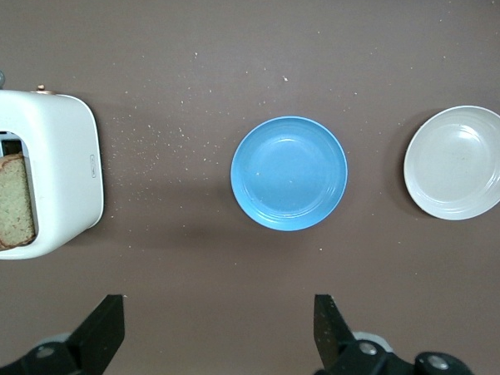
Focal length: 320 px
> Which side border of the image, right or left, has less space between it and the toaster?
left
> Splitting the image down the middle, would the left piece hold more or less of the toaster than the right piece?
more
